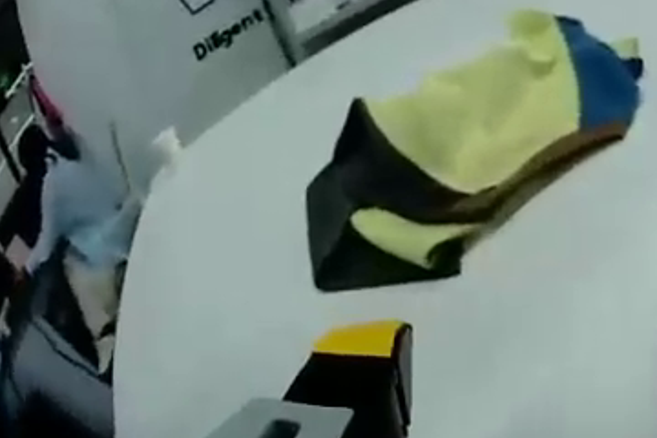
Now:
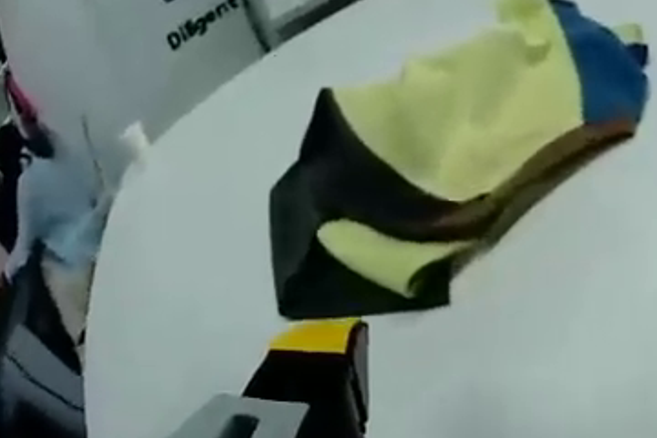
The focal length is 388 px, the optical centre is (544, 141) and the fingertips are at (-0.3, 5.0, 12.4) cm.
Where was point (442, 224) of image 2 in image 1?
[455, 210]
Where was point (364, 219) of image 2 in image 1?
[390, 208]
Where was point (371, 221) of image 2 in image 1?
[396, 209]
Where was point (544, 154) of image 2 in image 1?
[545, 153]
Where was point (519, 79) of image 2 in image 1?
[525, 90]
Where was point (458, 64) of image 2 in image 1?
[471, 78]
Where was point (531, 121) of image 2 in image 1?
[535, 126]
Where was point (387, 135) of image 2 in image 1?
[411, 138]
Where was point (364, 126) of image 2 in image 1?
[391, 130]
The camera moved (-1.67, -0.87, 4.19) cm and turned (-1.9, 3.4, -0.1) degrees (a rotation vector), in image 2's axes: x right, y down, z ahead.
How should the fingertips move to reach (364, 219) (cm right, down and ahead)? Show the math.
Same point in image 1: (390, 208)
Lens distortion: too large to triangulate
Depth ≈ 22.0 cm
Right of the camera ≈ -11.2 cm
Down from the camera ≈ 4.9 cm
Offset = (right, down, depth) - fingertips = (-11.2, 4.9, 22.0) - (-0.3, 5.0, 12.4) = (-10.9, -0.1, 9.6) cm
Between the fingers? no
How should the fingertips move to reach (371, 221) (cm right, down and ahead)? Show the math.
Same point in image 1: (396, 209)
Lens distortion: too large to triangulate
Depth ≈ 21.9 cm
Right of the camera ≈ -10.6 cm
Down from the camera ≈ 4.9 cm
Offset = (right, down, depth) - fingertips = (-10.6, 4.9, 21.9) - (-0.3, 5.0, 12.4) = (-10.3, -0.1, 9.5) cm
Between the fingers? no
